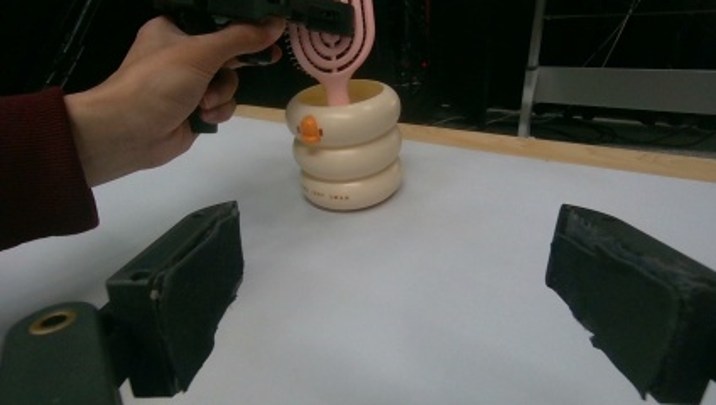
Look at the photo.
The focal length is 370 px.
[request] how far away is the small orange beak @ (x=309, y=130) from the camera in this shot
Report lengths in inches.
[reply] It's roughly 11.6 in from the lens.
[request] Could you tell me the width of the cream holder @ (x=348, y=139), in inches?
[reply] About 3.8 in.
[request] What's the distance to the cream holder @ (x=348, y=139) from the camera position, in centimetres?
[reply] 29.8 cm or so.
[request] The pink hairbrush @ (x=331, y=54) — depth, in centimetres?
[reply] The pink hairbrush @ (x=331, y=54) sits about 29.0 cm away.
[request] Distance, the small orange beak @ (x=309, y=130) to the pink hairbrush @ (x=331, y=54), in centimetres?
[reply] Somewhere around 6.2 cm.
